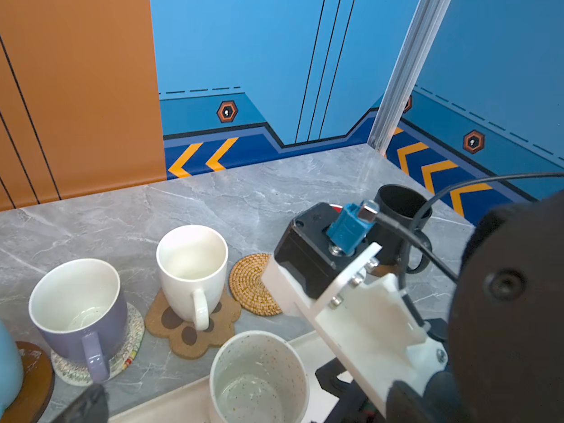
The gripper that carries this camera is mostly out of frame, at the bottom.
Depth-wise, along the approach, the rattan coaster at pixel <249, 291> lies in front of the fingers by 30.1 cm.
The straight-line distance between the gripper tips and the lilac mug is 35.5 cm.
The Euclidean distance from the gripper fingertips to the white cup at pixel <192, 249> is 31.3 cm.
Centering the tool tip on the rattan coaster at pixel <249, 291> calls for a sideways translation of 0.4 cm right.
